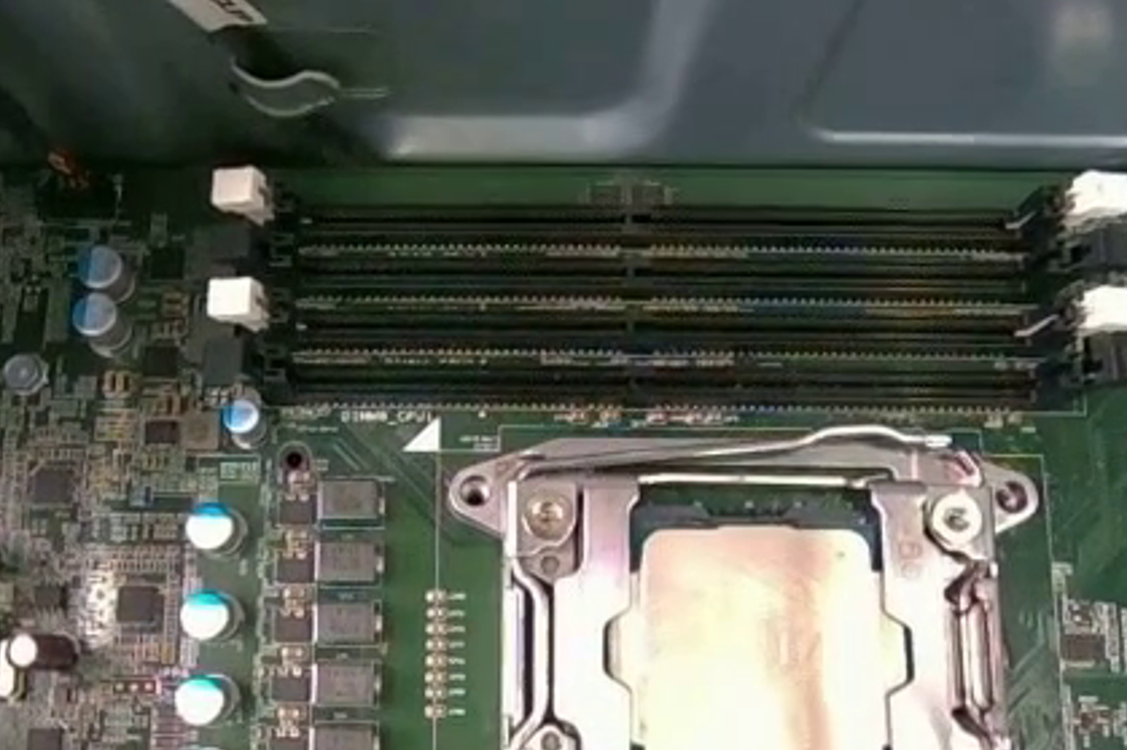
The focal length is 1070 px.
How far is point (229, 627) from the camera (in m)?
0.179
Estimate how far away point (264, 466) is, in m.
0.189
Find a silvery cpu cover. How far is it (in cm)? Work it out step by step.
Location: (560, 657)
Edges: (500, 682), (1002, 649)
Apparent size = sqrt((1002 - 500)^2 + (682 - 649)^2) = 503 px
Real size: about 8.4 cm
Distance from the camera = focal length * real size / apparent size = 1070 * 8.4 / 503 = 17.9 cm
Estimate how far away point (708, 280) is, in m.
0.190
